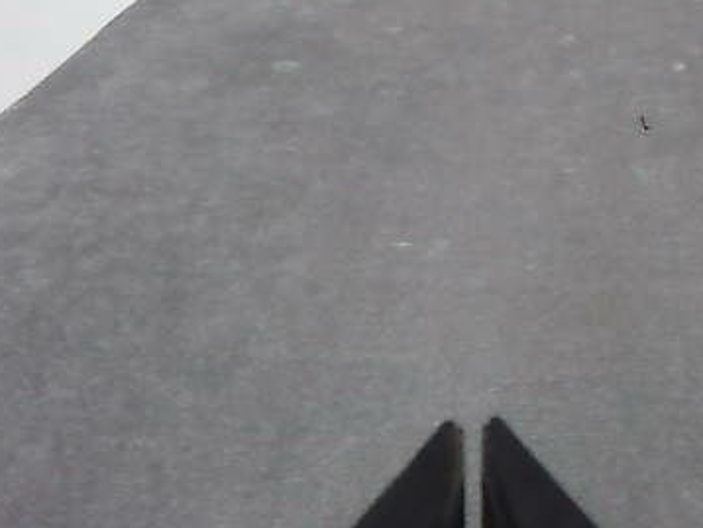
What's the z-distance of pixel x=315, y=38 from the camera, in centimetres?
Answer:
57.4 centimeters.
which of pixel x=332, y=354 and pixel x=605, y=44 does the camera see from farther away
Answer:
Pixel x=605, y=44.
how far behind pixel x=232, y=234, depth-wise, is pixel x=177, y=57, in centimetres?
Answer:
16.7 centimeters.
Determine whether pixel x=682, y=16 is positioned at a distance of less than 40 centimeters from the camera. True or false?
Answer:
False.
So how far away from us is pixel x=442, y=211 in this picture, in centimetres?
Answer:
39.3 centimeters.
